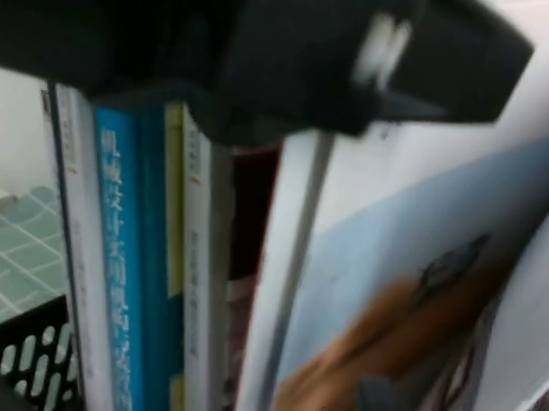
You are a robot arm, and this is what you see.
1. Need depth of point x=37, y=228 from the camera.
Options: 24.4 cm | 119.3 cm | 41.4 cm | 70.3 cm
70.3 cm
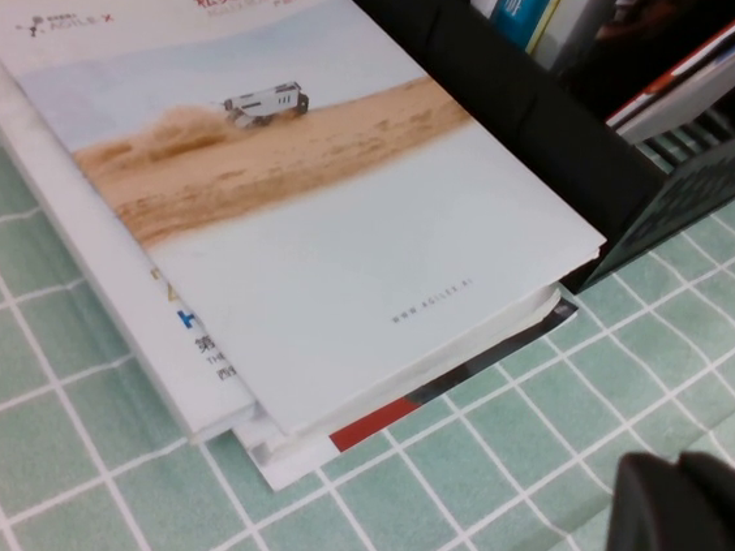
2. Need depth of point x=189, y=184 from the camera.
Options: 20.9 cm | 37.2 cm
37.2 cm
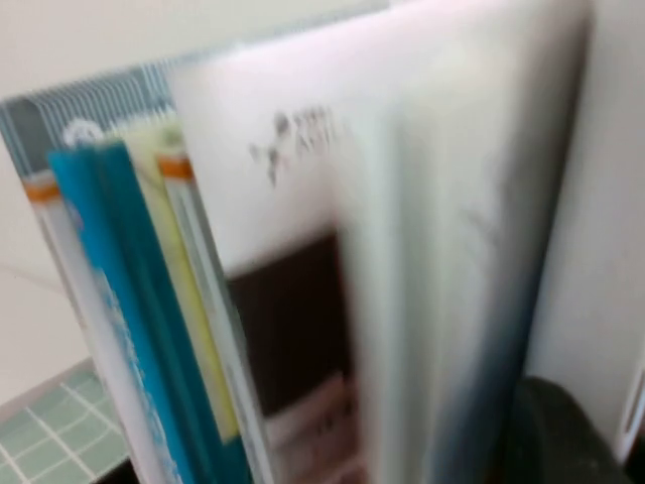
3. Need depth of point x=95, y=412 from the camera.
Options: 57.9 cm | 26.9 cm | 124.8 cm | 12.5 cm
57.9 cm
